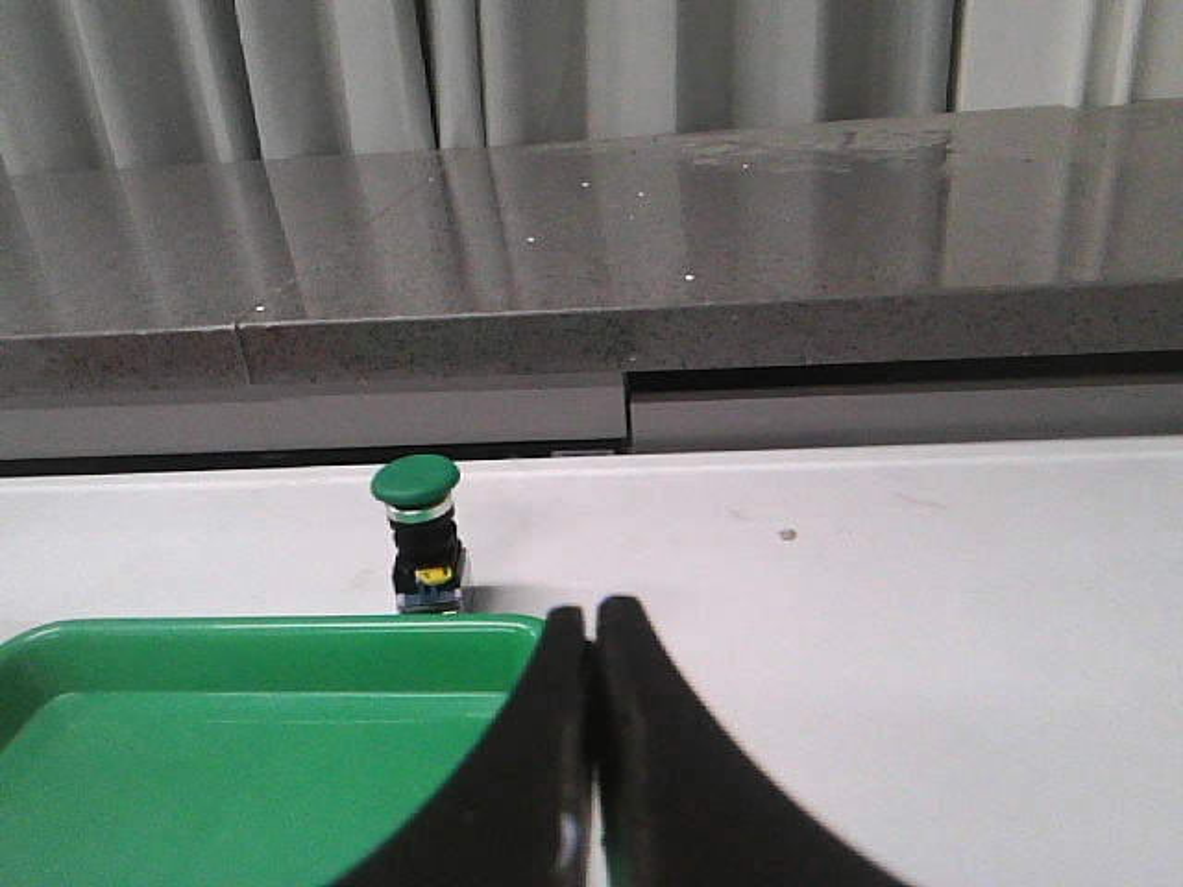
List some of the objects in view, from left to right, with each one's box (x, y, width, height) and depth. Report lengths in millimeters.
1. green tray: [0, 615, 542, 270], 364 mm
2. black bottle with green cap: [372, 455, 98, 159], 397 mm

